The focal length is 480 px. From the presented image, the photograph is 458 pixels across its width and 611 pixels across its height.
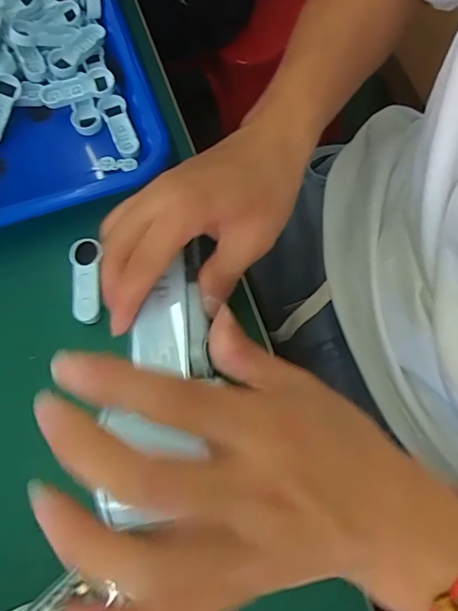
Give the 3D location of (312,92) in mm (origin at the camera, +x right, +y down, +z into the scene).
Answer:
(47, -122, 252)

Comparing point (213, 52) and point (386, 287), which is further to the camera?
point (213, 52)

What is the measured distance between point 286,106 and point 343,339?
0.191 metres

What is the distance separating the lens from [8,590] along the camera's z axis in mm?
273

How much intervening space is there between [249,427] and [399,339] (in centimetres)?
19.0

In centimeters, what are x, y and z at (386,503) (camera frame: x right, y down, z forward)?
(5.9, 7.0, 19.8)

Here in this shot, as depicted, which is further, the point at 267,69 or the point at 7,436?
the point at 267,69

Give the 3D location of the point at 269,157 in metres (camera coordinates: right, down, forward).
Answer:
(0.022, -0.080, 0.244)

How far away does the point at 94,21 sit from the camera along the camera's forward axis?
0.320m

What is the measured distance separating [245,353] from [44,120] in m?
0.224

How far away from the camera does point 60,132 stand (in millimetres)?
317

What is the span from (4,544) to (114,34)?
32.4 cm

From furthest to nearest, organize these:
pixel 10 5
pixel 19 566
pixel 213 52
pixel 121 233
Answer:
pixel 213 52 > pixel 10 5 > pixel 19 566 > pixel 121 233

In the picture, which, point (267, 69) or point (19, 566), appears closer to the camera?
point (19, 566)

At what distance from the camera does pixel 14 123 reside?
0.317 metres

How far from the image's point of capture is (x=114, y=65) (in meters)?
0.321

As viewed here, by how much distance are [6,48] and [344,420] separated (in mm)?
323

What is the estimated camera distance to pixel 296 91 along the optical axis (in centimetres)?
25.4

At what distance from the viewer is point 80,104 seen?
313mm

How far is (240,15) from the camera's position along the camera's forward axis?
64.8 cm

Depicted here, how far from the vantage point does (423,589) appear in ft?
0.677

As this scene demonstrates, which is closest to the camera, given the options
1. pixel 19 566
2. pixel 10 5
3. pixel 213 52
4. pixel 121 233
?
pixel 121 233

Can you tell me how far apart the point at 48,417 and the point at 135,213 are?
0.114m
